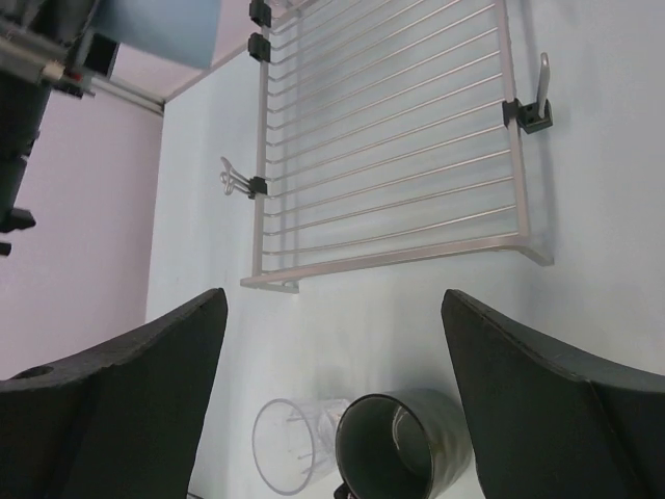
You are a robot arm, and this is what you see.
Is pulling the dark grey mug @ <400, 452> to the left in the photo a way to move it away from the tumbler @ <296, 448>? no
If the photo were rotated 90 degrees counterclockwise, would the dark grey mug @ <400, 452> appear above or below the tumbler @ <296, 448>? above
